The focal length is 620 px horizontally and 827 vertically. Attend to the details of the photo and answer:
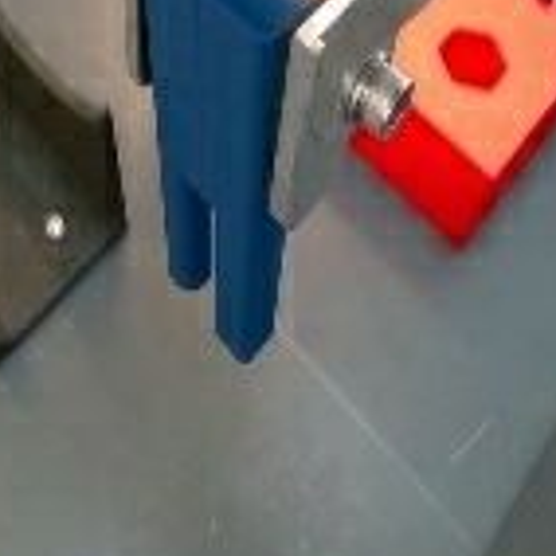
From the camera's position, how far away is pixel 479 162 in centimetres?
30.8

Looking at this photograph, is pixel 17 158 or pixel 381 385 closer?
pixel 381 385

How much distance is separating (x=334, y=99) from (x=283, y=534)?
0.201m

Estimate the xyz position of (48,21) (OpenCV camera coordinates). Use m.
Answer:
(-0.152, -0.129, 0.388)

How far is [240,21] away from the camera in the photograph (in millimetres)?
110

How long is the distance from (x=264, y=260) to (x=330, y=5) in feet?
0.188

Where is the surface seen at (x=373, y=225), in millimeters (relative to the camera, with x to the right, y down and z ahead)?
(52, -22, 349)

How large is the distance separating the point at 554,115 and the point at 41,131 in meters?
0.289

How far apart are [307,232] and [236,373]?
2.93 inches

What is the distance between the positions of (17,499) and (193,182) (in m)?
0.183

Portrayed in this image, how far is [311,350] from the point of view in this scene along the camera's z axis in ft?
1.035

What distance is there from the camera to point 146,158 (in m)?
0.352

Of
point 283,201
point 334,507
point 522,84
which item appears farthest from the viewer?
point 522,84

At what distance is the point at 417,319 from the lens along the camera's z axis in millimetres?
329

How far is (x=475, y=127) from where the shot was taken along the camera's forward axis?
316mm

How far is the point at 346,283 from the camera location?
332 mm

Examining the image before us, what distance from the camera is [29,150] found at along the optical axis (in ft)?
1.105

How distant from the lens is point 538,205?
36.4 cm

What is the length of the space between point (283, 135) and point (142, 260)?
21.9 cm

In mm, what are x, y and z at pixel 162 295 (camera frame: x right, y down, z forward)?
(-61, 7, 318)

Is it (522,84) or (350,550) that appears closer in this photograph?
(350,550)

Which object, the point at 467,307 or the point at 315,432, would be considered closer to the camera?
the point at 315,432

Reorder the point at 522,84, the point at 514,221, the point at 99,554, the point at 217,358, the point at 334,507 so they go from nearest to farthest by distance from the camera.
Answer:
1. the point at 99,554
2. the point at 334,507
3. the point at 217,358
4. the point at 522,84
5. the point at 514,221
